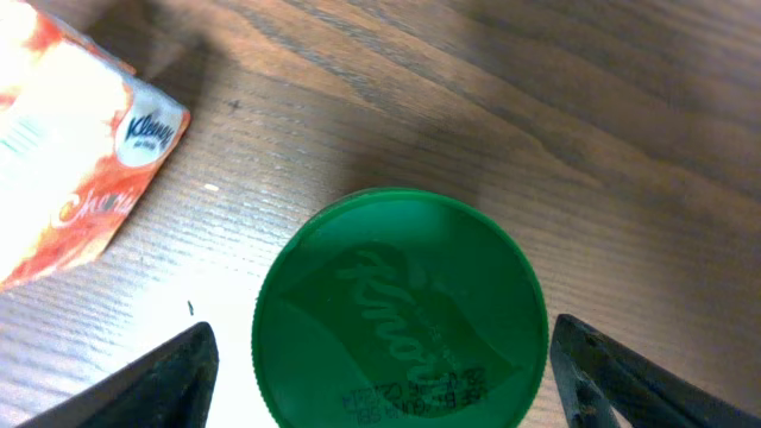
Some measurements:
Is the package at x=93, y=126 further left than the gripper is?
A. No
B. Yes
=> B
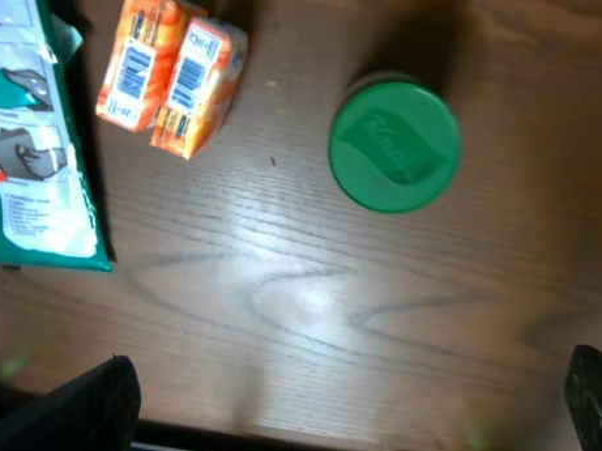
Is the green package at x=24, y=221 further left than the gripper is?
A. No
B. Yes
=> B
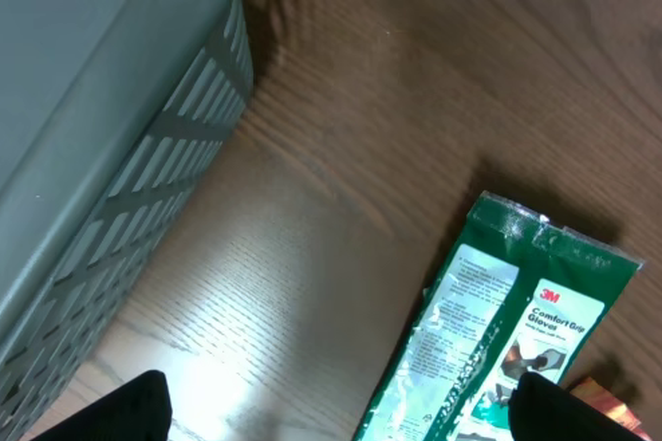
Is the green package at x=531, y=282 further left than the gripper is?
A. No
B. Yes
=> A
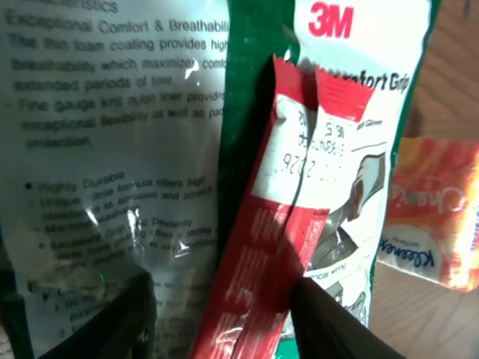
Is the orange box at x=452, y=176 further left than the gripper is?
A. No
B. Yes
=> A
